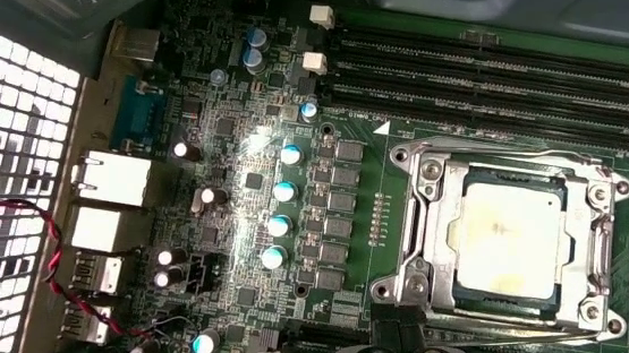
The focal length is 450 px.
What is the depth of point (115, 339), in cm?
17.4
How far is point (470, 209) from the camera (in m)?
0.178
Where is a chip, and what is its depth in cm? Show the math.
Pixel: (348, 151)
Endpoints: (336, 149), (363, 153)
Size in pixels = sqrt((363 - 336)^2 + (153 - 149)^2) = 27 px
True size: about 1.1 cm
Distance = focal length * true size / size in pixels = 450 * 1.1 / 27 = 18.3 cm
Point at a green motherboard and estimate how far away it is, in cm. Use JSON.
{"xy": [240, 117], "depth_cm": 19.1}
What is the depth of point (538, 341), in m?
0.176
